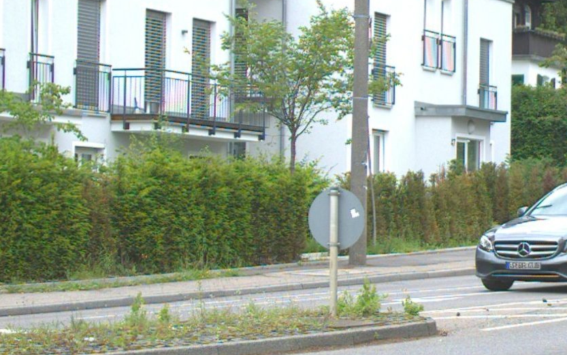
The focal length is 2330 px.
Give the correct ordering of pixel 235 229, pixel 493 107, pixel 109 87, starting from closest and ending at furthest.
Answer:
1. pixel 235 229
2. pixel 109 87
3. pixel 493 107

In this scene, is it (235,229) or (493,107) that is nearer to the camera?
(235,229)

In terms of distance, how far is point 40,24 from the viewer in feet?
151

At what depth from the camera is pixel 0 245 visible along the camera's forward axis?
109ft

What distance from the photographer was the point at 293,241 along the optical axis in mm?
39779

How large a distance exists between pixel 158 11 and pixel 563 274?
20916 mm

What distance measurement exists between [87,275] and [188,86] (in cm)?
1699

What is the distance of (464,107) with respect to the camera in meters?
62.4

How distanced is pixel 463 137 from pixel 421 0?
3.85 m

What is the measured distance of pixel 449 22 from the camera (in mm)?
64181

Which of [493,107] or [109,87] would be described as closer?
[109,87]

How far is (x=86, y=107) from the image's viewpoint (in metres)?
40.2

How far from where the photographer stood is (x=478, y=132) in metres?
62.9

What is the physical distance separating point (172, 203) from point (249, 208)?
2216 mm

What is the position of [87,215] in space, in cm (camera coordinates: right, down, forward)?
(-291, 57, 3481)

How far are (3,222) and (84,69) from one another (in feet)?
47.0

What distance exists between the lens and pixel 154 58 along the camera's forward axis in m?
50.0

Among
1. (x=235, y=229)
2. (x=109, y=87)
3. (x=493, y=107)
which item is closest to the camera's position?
(x=235, y=229)

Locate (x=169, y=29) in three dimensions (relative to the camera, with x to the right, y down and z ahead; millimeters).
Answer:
(-2471, -3192, 50965)

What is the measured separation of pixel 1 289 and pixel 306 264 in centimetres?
820

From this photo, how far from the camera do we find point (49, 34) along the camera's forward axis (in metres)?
46.1

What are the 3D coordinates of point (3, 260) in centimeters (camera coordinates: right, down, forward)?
(-399, 117, 3339)
